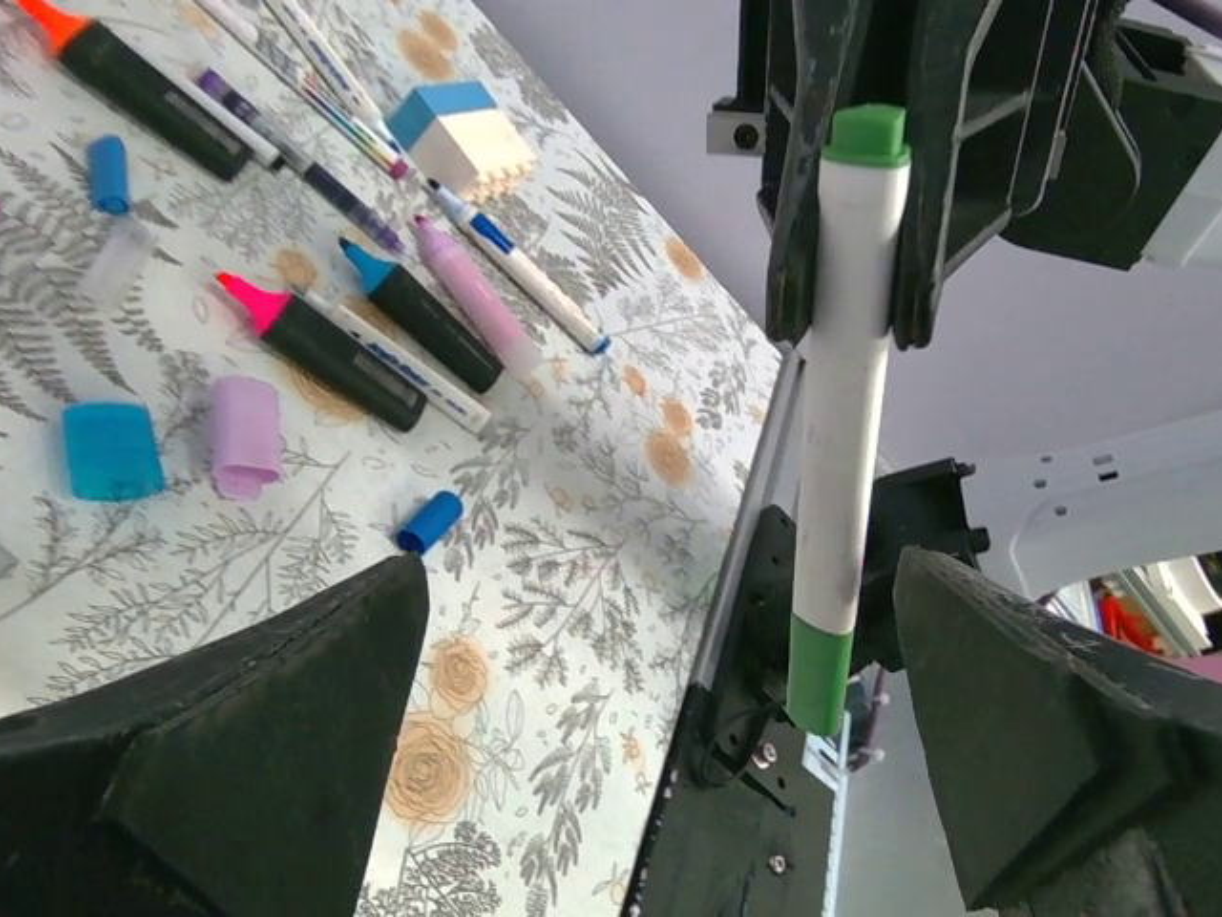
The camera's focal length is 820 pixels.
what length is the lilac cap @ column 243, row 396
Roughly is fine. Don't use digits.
five centimetres

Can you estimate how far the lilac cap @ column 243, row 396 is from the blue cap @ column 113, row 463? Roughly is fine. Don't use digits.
five centimetres

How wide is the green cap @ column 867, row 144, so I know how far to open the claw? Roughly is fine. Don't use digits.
one centimetre

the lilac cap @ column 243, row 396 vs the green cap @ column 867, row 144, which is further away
the lilac cap

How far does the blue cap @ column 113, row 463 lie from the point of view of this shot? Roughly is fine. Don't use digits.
twenty-seven centimetres

